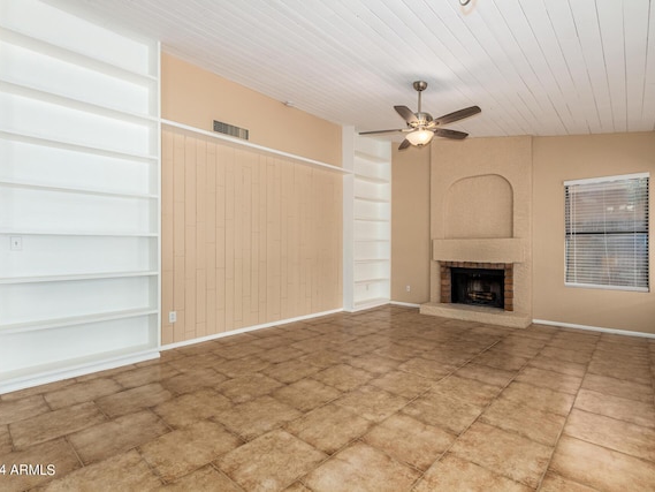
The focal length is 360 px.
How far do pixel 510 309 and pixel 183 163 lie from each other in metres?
5.17

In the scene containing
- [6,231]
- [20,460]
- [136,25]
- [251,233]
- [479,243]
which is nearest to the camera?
[20,460]

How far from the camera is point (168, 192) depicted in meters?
4.11

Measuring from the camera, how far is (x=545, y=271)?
554cm

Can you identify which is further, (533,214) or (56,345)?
(533,214)

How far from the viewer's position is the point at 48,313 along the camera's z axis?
10.9 ft

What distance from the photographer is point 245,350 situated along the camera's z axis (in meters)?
4.08

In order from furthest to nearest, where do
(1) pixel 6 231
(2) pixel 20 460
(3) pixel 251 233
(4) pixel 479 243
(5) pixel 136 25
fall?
(4) pixel 479 243, (3) pixel 251 233, (5) pixel 136 25, (1) pixel 6 231, (2) pixel 20 460

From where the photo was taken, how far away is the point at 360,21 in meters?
3.03

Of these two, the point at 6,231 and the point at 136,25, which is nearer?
the point at 6,231

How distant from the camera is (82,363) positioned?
3388 mm

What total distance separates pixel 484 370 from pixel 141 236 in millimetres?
3677

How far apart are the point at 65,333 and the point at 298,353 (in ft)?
7.17

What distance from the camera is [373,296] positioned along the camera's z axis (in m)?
7.08

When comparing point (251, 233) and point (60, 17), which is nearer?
point (60, 17)

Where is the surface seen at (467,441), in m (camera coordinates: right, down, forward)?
(0.87, 1.21, 2.22)

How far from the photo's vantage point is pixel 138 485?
1.85m

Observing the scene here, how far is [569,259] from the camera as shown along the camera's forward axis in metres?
5.35

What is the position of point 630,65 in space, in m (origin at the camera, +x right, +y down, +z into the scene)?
(2.75, -1.64, 3.19)

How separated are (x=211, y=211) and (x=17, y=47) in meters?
2.16

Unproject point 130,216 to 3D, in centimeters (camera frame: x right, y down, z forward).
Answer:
(-199, -30, 379)

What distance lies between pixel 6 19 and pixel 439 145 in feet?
18.6

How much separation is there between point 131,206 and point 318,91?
2586 millimetres
